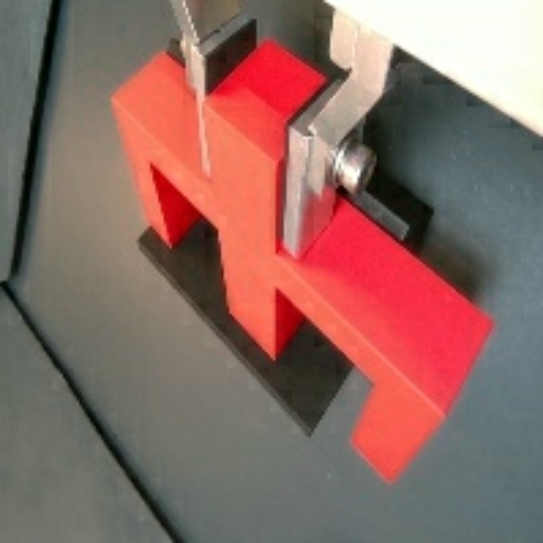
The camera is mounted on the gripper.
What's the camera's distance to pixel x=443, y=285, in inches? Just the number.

5.6

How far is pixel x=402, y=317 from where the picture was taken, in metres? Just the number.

0.136

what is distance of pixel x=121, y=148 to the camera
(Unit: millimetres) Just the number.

279

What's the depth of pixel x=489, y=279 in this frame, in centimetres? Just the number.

18.4

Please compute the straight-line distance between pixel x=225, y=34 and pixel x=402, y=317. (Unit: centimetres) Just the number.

8.6

